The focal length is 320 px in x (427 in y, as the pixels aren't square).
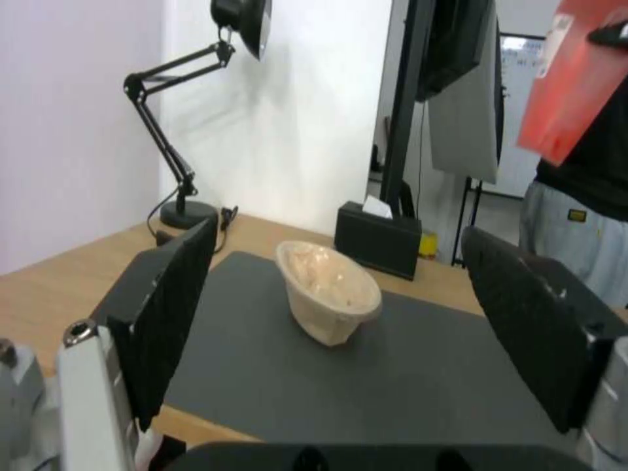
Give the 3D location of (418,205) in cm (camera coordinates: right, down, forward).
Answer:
(100.1, -20.8, 298.9)

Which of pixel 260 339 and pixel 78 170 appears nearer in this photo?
pixel 260 339

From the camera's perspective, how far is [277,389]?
0.376 meters

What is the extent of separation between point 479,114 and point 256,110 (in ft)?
4.447

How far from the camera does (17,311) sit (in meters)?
0.419

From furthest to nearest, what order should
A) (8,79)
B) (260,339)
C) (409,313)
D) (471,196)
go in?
(471,196), (8,79), (409,313), (260,339)

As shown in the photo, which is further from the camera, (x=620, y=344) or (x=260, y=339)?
(x=260, y=339)

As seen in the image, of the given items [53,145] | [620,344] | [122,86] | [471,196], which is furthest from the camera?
[471,196]

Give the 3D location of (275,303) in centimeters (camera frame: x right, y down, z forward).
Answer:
(-6.5, 8.9, 54.3)

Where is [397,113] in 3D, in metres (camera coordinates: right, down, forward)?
(0.274, -0.293, 1.019)

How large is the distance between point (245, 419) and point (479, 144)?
186.1cm

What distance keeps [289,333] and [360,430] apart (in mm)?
168

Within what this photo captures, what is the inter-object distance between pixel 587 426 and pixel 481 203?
307.3cm

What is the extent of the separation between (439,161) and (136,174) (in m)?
1.801

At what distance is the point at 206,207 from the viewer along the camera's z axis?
0.875 m

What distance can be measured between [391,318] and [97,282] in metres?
0.501

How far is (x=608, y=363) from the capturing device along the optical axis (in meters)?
0.076

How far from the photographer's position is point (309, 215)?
3.173ft

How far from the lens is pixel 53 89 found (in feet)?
2.761

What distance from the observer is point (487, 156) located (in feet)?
5.788

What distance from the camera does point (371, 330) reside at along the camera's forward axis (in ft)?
1.724

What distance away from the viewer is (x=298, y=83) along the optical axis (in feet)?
3.007

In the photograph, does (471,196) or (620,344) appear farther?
(471,196)
